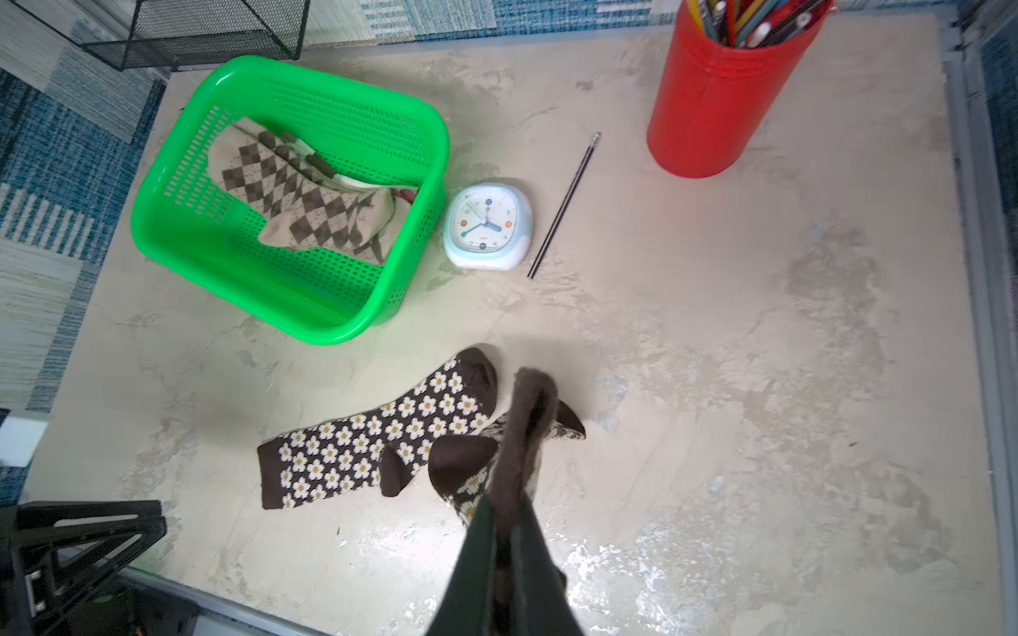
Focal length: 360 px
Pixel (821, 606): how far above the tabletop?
0.0 cm
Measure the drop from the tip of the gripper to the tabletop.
29.9 cm
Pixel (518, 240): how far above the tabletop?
3.5 cm
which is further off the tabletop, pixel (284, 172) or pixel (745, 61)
Pixel (745, 61)
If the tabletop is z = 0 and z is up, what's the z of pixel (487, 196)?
3.0 cm
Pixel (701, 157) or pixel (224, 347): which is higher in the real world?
Pixel (701, 157)
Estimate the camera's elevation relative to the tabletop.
40.1 cm
